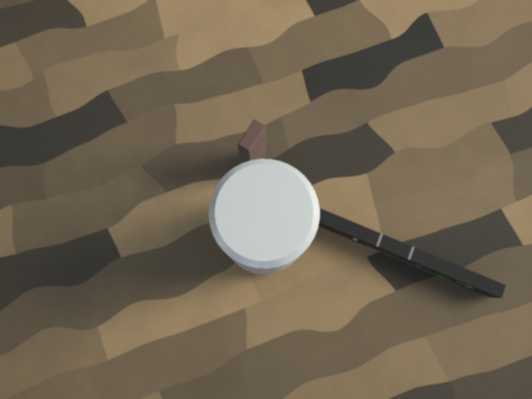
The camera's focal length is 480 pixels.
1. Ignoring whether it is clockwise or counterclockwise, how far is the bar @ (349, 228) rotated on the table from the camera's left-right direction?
approx. 23°
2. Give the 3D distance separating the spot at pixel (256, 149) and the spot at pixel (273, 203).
approx. 0.082 m
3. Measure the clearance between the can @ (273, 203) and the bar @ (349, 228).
approx. 0.008 m
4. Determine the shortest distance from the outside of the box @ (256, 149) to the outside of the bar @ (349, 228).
approx. 0.062 m
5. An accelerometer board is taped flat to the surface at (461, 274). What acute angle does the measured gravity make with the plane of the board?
approx. 90°
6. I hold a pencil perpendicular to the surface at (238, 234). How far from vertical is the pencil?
approx. 0°
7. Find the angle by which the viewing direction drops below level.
approx. 79°
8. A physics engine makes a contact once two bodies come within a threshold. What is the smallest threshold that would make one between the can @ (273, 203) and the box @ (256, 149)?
approx. 0.017 m
